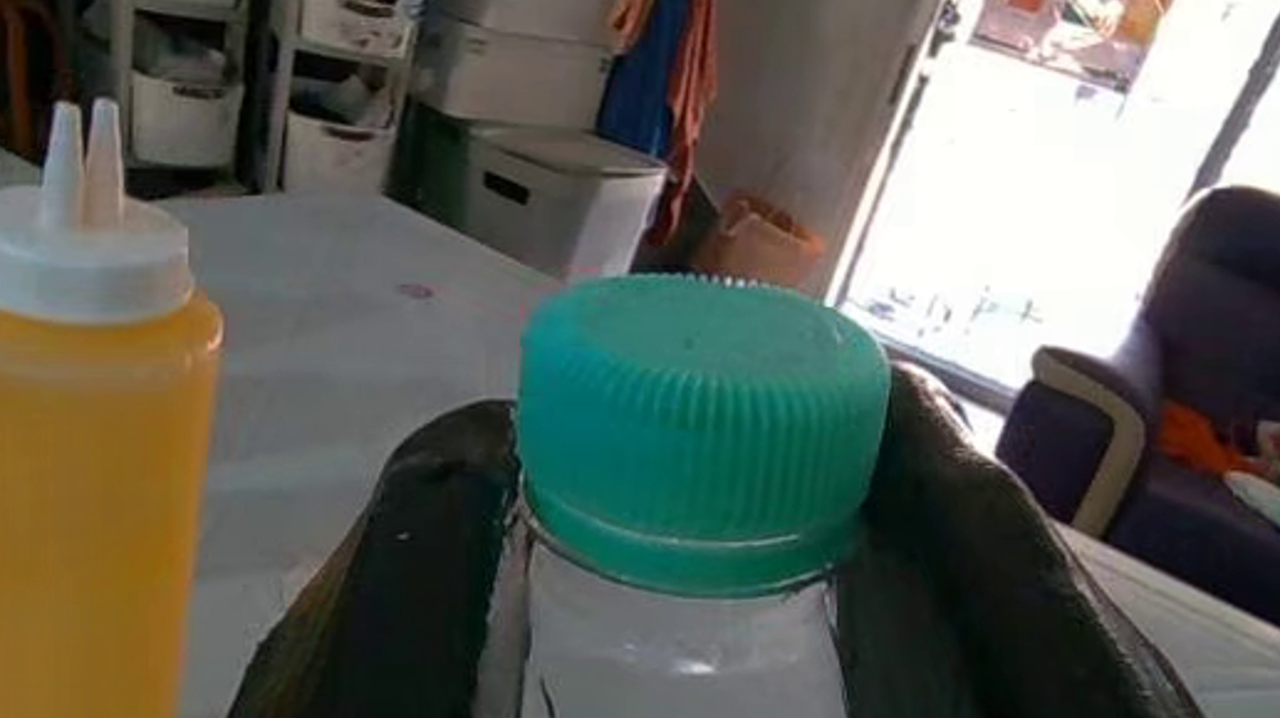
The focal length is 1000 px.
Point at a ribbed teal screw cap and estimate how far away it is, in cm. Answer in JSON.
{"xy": [701, 417], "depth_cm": 6.8}
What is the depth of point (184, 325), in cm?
20.1
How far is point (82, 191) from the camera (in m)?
0.189
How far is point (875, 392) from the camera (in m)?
0.074
